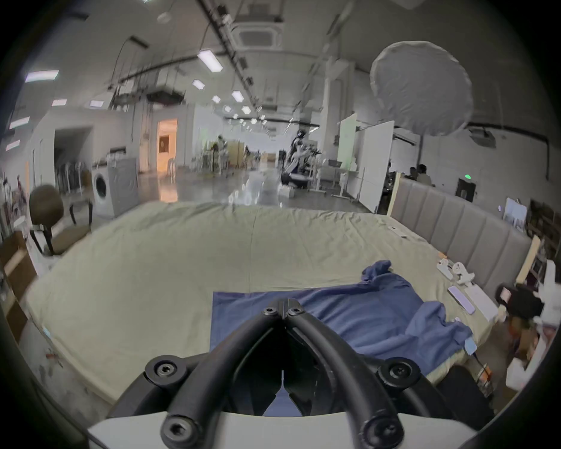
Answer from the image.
Find the distance between the point at (243, 127) and the shirt near (368, 315). Report lengths in m. Answer in a sentence.
In the real scene, the point at (243, 127) and the shirt near (368, 315) are separated by 7.87 meters, point to point.
What's the camera depth reading for the remote near (398, 232) (m)? Answer in a sentence.
From the viewpoint of this photo, the remote near (398, 232) is 0.95 meters away.
How much deeper does the point at (300, 125) sit in the image than the point at (332, 249) (m)? Answer in a sentence.
The depth of the point at (300, 125) minus the depth of the point at (332, 249) comes out to 5.95 meters.
Relative to the camera, is the point at (243, 127) nearer than the shirt near (368, 315)? Reply YES or NO.
NO
